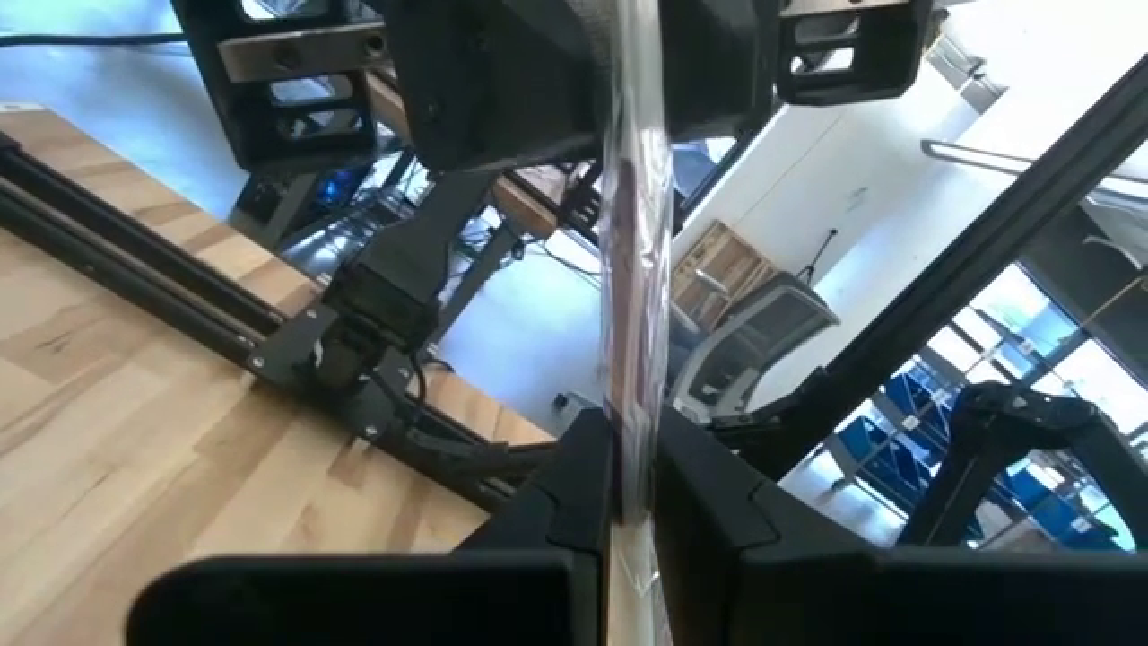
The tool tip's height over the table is 31 cm.
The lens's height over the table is 35 cm.
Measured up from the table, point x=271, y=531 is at 0 cm.
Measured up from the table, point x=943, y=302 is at 40 cm.
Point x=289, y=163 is 29 cm above the table.
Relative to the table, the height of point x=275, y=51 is 31 cm.
